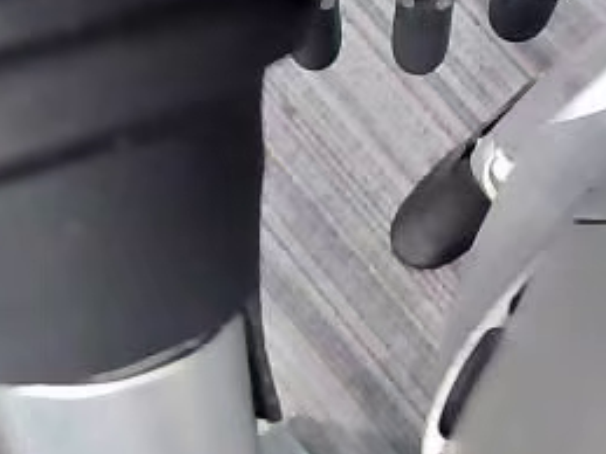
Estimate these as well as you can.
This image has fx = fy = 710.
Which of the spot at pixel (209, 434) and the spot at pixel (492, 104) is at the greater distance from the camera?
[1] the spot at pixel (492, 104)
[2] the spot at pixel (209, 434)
[1] the spot at pixel (492, 104)
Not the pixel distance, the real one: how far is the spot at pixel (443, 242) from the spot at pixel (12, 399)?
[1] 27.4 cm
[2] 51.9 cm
[2] 51.9 cm
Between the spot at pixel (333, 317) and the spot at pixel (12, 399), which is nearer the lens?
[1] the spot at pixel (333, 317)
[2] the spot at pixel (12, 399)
[2] the spot at pixel (12, 399)
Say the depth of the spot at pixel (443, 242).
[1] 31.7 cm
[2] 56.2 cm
[2] 56.2 cm
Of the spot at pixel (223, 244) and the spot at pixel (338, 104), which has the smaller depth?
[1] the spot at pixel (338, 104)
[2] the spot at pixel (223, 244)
[2] the spot at pixel (223, 244)
